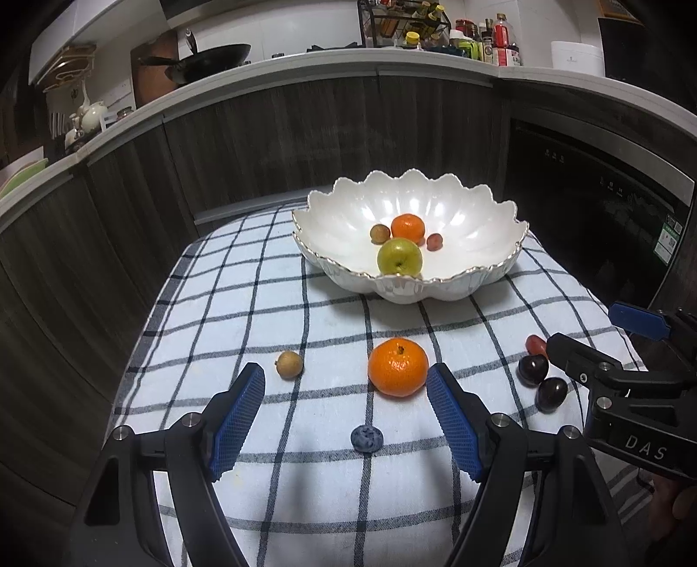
The bowl seen at [410, 244] lies at roughly 0.265 m from the camera.
The camera sees point [268, 73] at a depth of 0.470 m.
Point [289, 311] is at a depth of 0.281 m.
Point [367, 369] sits 0.220 m from the camera.
From where the picture was taken, point [359, 309] is about 0.276 m away.
Subtracting the depth of point [310, 405] from that of point [334, 271] gives 0.034 m.
Relative to the camera, point [404, 224] sits at a depth of 0.326 m.
Point [334, 271] and the bowl seen at [410, 244] sit about 0.088 m from each other.
